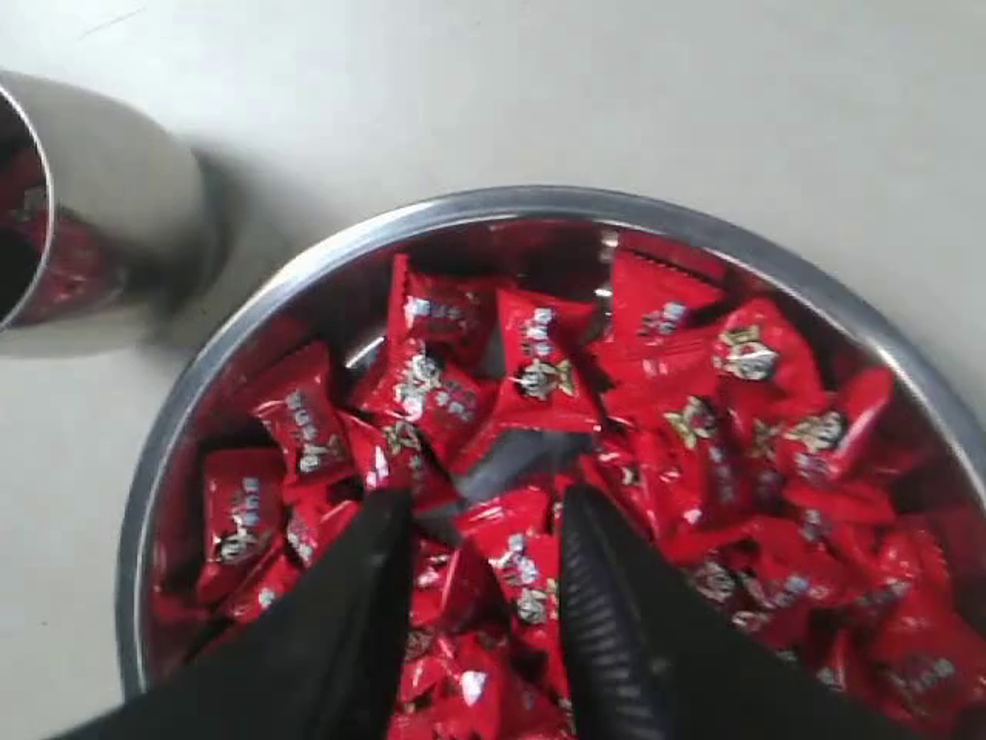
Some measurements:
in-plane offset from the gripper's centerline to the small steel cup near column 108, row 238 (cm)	8.7 to the left, 3.2 up
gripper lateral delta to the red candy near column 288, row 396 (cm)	5.4 to the left
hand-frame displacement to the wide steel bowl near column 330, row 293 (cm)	4.0 to the left, 1.3 up, 8.9 forward
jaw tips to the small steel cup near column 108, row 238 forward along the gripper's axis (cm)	7.4
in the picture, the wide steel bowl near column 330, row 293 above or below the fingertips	above
